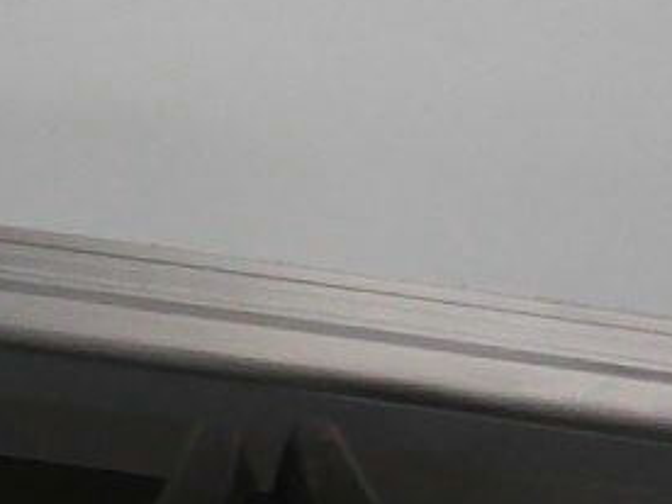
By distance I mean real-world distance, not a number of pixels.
est. distance the spot at [339, 222] to the spot at [622, 23]	2.5 inches
depth to the spot at [622, 23]	8.6 inches
camera-to-spot at [28, 317] distance	8.1 inches
estimated depth of the spot at [339, 222]	8.5 inches
the spot at [549, 15] distance from viewpoint	8.6 inches
measured depth of the spot at [127, 191]	8.4 inches
lens-to-spot at [468, 118] distance	8.5 inches
